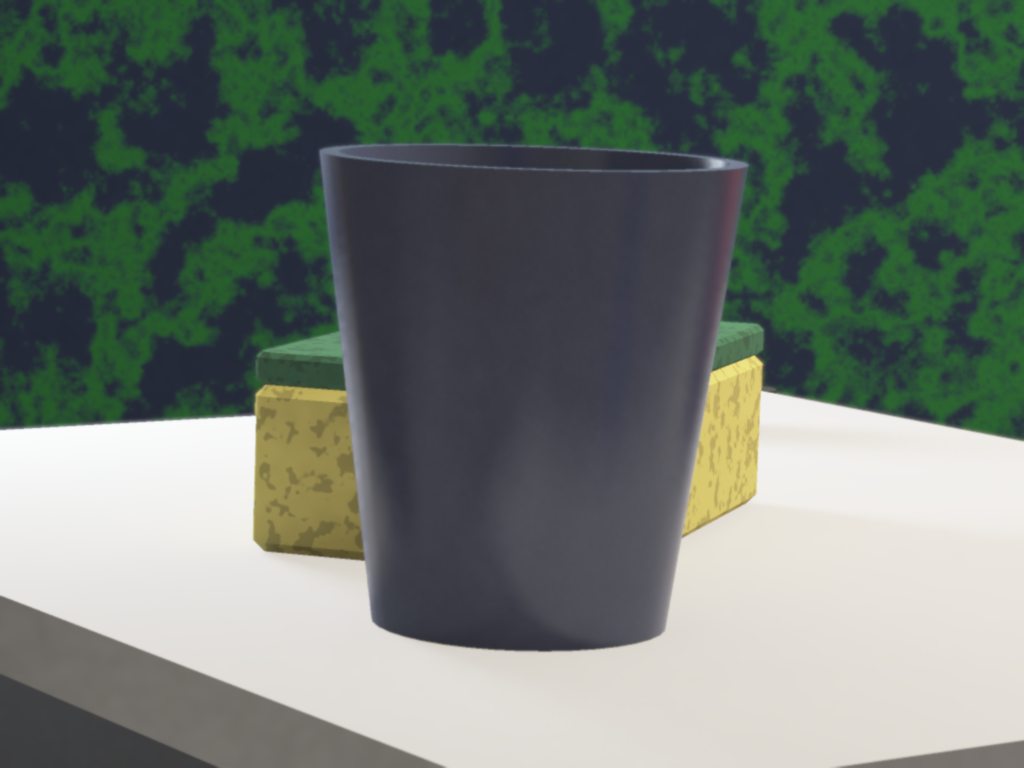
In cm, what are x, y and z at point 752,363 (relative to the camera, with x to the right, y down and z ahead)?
(4.9, -0.4, 66.8)

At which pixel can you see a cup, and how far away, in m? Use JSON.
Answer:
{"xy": [526, 380], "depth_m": 0.510}

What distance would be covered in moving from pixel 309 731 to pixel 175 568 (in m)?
0.115

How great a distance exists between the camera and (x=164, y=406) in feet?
14.977

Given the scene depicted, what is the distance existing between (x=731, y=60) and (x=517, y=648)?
382.6cm

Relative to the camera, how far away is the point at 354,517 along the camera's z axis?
594mm

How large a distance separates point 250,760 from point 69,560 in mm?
110

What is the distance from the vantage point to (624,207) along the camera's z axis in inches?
19.92

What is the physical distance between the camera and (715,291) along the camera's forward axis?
526 mm

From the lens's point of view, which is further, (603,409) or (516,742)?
(603,409)

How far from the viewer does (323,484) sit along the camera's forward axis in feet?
1.952

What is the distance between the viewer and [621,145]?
4358 mm

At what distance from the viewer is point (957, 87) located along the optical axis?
4.237 metres

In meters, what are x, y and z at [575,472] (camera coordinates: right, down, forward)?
(0.010, 0.014, 0.515)

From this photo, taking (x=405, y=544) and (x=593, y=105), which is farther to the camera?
(x=593, y=105)

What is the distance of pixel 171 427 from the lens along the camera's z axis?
75.9 centimetres

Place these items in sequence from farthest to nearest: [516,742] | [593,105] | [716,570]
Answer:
[593,105], [716,570], [516,742]

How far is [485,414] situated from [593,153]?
0.072 meters
